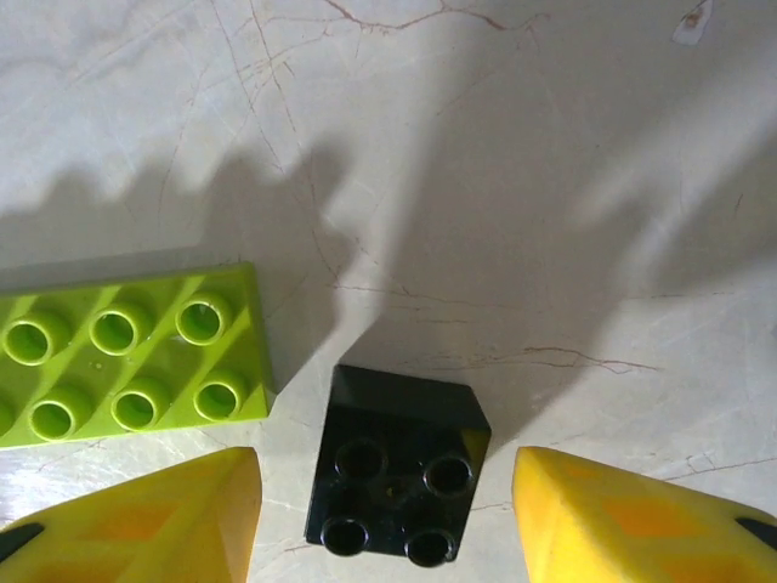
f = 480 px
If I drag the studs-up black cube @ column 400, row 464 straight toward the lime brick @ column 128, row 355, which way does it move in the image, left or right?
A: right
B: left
B
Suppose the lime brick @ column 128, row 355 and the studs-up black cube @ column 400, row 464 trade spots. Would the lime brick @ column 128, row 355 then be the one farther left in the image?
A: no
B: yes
A
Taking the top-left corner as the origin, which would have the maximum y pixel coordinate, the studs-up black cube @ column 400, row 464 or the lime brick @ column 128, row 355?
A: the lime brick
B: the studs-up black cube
B
